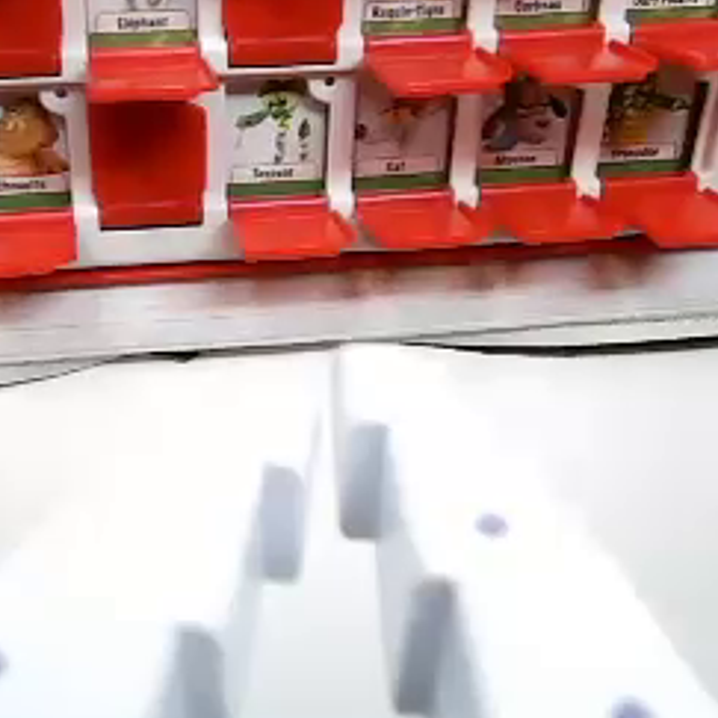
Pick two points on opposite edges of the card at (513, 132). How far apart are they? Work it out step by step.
True size ≈ 2.3 cm
Edges: (482, 130), (570, 138)
Apparent size = √((570 - 482)² + (138 - 130)²) = 88 px
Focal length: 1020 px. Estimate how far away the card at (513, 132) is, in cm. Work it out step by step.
Depth = focal length · true size / apparent size = 1020 · 2.3 / 88 = 26.7 cm
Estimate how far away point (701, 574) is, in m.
0.258
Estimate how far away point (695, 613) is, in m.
0.253
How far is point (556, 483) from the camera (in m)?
0.265
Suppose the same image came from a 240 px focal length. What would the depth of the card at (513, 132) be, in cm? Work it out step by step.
Depth = focal length · true size / apparent size = 240 · 2.3 / 88 = 6.3 cm
